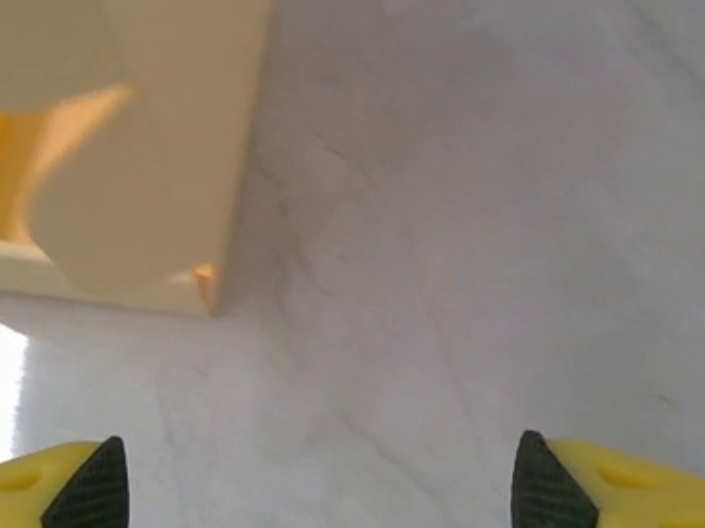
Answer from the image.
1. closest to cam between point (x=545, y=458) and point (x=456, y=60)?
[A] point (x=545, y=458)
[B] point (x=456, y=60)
[A] point (x=545, y=458)
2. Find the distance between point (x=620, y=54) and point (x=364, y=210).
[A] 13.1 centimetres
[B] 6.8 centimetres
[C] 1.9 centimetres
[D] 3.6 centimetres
[A] 13.1 centimetres
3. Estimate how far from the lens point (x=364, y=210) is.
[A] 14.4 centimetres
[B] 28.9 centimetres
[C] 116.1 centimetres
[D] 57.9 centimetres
[B] 28.9 centimetres
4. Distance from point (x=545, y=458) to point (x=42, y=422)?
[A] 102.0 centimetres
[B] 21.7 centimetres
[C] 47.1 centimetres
[B] 21.7 centimetres
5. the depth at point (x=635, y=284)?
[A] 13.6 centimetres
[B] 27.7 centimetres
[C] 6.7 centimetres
[B] 27.7 centimetres
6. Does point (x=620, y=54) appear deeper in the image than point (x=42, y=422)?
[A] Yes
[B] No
[A] Yes
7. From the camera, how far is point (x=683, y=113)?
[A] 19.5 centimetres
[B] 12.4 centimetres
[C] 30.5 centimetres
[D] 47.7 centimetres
[C] 30.5 centimetres
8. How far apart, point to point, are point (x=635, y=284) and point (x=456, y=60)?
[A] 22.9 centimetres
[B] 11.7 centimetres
[B] 11.7 centimetres
